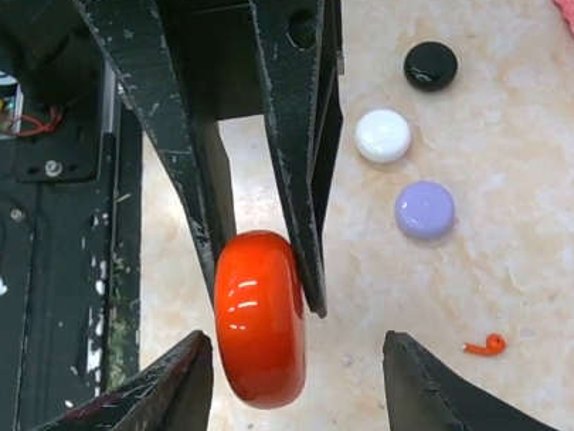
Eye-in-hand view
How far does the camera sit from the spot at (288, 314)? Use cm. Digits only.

13.8

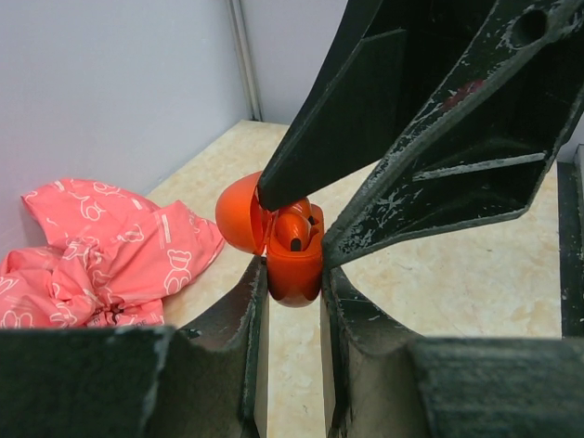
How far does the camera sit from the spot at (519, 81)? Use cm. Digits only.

10.9

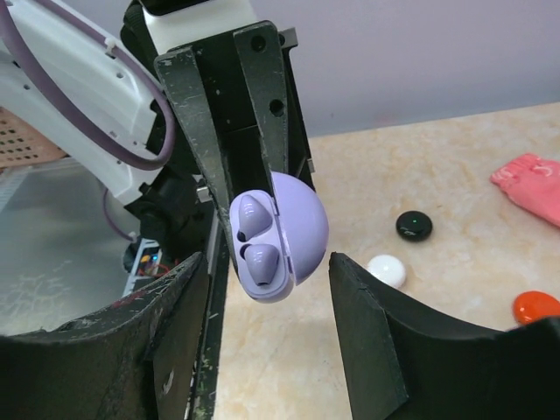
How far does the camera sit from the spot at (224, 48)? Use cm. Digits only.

17.8

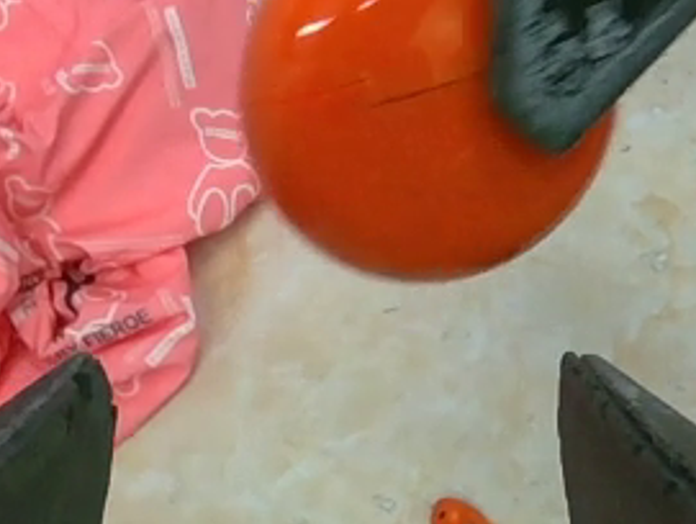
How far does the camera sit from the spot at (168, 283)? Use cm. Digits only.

46.6

